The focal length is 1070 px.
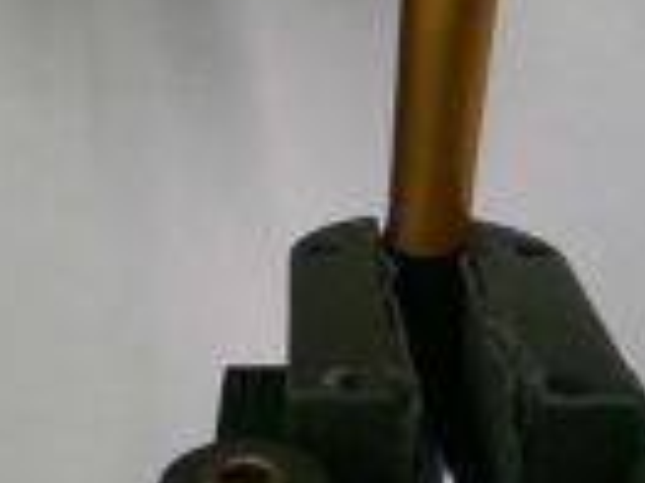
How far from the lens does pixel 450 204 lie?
0.321 ft

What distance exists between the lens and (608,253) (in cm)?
24.7

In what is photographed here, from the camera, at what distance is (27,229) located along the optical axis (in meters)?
0.27

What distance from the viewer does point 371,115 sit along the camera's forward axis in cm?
27.5

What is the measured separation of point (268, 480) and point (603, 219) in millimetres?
194

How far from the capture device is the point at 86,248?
0.27 metres

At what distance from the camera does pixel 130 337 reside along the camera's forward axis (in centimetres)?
25.3

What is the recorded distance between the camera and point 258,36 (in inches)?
11.57

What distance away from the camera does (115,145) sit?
0.924 ft

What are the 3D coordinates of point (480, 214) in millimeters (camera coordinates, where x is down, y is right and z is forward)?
(-7, 38, 257)

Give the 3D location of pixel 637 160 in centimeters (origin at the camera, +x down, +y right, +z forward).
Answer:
(-2.0, 7.6, 25.8)

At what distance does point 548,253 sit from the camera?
0.328 feet

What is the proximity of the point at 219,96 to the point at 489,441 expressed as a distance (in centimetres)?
21.4

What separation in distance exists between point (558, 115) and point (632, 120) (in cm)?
1.8

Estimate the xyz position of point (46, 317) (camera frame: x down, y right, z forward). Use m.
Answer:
(0.018, -0.067, 0.258)
